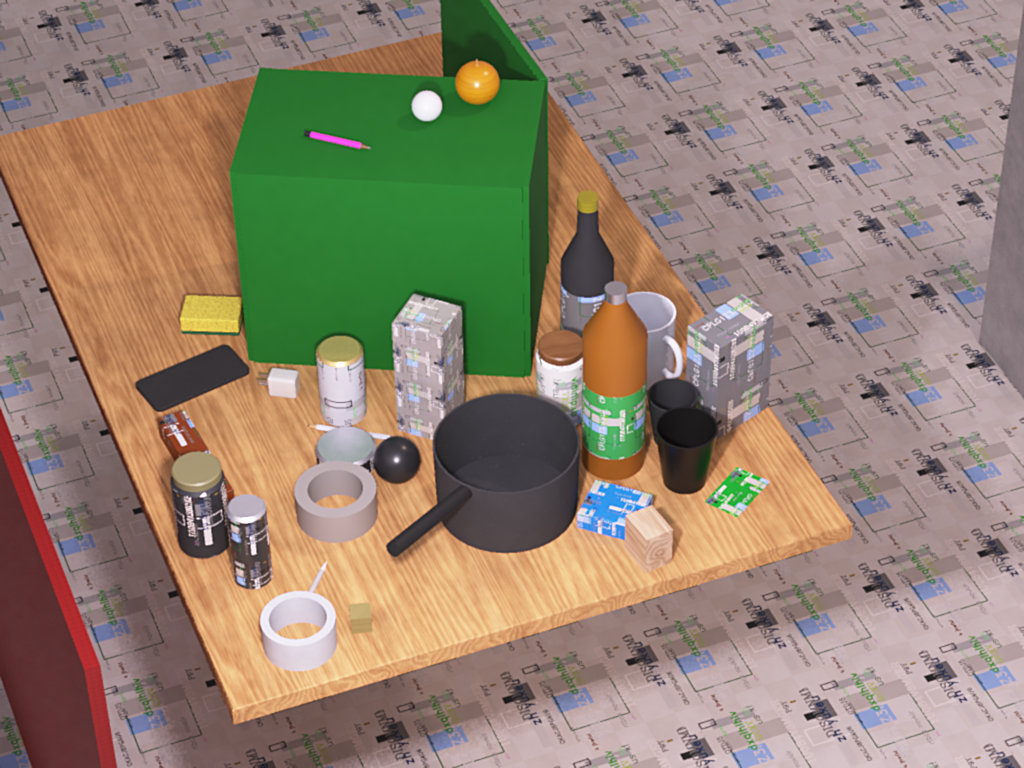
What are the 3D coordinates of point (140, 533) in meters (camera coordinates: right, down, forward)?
(-0.686, 0.276, 5.059)

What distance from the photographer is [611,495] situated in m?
3.750

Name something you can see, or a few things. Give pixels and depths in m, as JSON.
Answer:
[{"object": "pencil", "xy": [334, 140], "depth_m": 3.825}, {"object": "phone", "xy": [192, 378], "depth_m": 3.974}]

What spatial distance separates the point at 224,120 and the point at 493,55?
570mm

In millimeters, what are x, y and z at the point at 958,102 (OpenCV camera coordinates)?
(983, -620, 6033)

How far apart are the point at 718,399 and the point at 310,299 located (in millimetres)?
602

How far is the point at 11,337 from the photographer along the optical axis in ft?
17.978

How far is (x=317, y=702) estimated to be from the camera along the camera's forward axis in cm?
474.2

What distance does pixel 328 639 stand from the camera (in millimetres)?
3546

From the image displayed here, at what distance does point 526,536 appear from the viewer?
3.693 m

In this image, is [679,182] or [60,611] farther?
[679,182]

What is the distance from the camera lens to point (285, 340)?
397.6cm

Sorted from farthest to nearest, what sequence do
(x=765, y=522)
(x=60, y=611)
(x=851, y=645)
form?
1. (x=851, y=645)
2. (x=765, y=522)
3. (x=60, y=611)

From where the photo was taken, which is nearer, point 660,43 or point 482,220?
point 482,220

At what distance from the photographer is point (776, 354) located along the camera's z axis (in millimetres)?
5411

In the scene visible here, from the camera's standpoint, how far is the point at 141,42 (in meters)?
6.247

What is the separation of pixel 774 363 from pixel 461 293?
1621 mm

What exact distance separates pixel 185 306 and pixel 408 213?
0.449m
